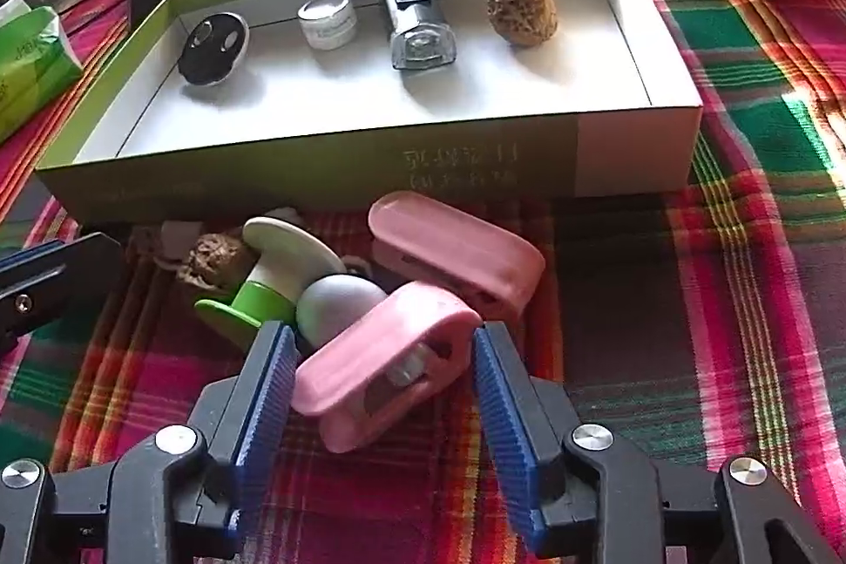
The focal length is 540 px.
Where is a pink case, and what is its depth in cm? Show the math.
Position in the image: (335, 381)
Edges: (318, 417), (465, 305)
Apparent span = √((465 − 318)² + (417 − 305)²) = 185 px
Actual span ≈ 4.2 cm
Distance = focal length × actual span / apparent span = 540 × 4.2 / 185 = 12.3 cm
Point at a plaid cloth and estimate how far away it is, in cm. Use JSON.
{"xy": [800, 330], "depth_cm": 11.2}
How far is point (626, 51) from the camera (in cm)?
20.1
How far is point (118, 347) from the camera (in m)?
0.168
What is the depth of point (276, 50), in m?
0.268
